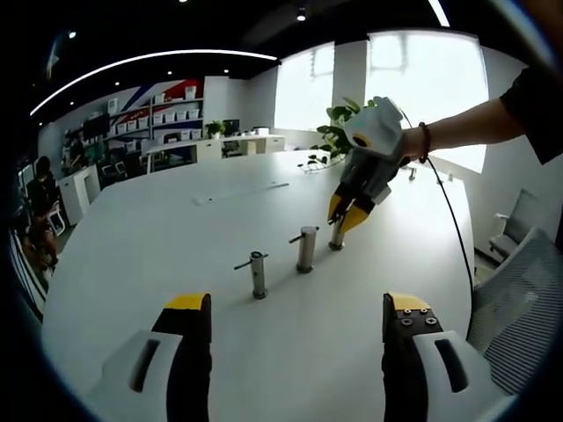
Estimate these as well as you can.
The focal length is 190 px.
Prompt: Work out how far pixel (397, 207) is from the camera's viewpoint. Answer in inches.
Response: Roughly 19.0 in

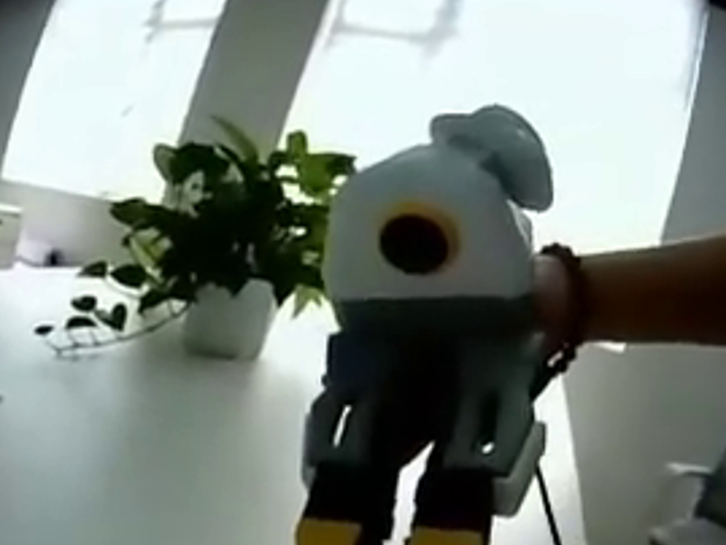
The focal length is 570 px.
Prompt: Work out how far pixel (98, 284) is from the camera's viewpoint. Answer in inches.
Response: Roughly 44.9 in

